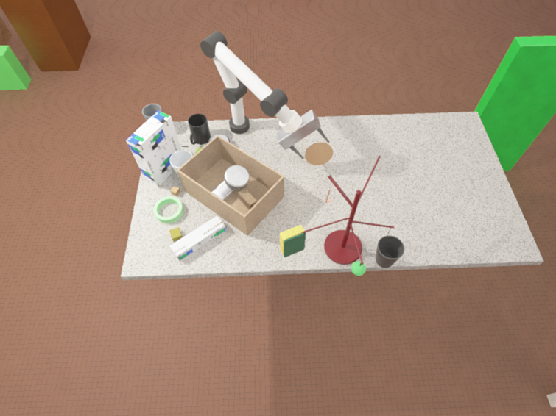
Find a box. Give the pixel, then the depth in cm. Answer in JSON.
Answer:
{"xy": [197, 238], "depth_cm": 125.1}

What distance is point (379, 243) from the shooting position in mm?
1158

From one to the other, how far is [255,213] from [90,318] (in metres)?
1.215

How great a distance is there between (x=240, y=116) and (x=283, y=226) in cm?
47.6

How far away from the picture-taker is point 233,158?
4.647ft

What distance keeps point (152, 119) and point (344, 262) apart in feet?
2.551

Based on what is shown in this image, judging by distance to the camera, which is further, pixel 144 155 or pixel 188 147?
pixel 188 147

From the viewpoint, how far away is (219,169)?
1.446m

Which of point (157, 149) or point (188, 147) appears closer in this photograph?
point (157, 149)

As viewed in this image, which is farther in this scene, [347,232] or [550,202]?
[550,202]

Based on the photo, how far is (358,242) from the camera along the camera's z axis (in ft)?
4.145

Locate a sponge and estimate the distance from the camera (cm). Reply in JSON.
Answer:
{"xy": [292, 241], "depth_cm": 106.3}

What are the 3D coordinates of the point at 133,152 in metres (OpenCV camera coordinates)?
(-0.474, -0.183, 1.277)

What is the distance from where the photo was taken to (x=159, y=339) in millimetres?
1871

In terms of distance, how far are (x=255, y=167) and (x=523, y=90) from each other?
1.417m

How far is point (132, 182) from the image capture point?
238.0cm

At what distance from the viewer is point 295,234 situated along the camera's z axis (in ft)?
3.462

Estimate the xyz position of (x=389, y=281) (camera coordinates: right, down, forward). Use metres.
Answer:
(0.576, 0.383, 2.019)

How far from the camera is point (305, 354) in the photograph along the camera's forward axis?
1829 millimetres
